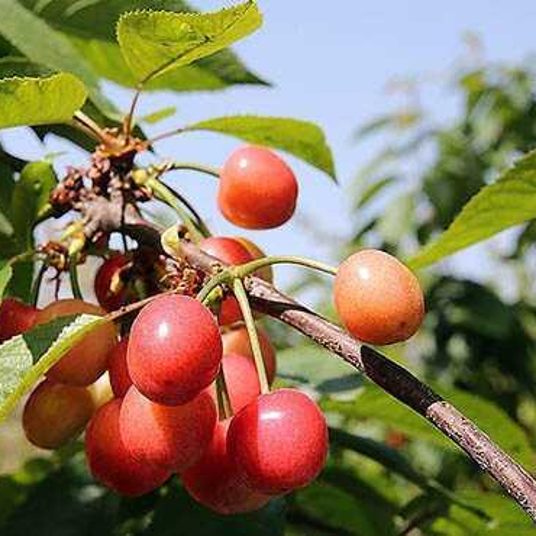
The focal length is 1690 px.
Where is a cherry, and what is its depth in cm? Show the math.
Location: (174, 349)
Edges: (165, 404), (183, 296)
Size in pixels = sqrt((183 - 165)^2 + (404 - 296)^2) = 109 px
Physical size: about 2.1 cm
Distance from the camera = focal length * physical size / size in pixels = 1690 * 2.1 / 109 = 32.6 cm
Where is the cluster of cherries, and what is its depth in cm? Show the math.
Location: (191, 368)
Edges: (39, 446), (396, 260)
Size in pixels = sqrt((396 - 39)^2 + (446 - 260)^2) = 403 px
Physical size: about 8.1 cm
Distance from the camera = focal length * physical size / size in pixels = 1690 * 8.1 / 403 = 34.0 cm
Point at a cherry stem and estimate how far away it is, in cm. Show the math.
Location: (251, 333)
Edges: (238, 280), (267, 391)
Size in pixels = sqrt((267 - 238)^2 + (391 - 280)^2) = 115 px
Physical size: about 2.4 cm
Distance from the camera = focal length * physical size / size in pixels = 1690 * 2.4 / 115 = 35.3 cm
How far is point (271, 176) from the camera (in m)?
0.39
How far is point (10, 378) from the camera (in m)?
0.34
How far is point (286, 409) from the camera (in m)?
0.33
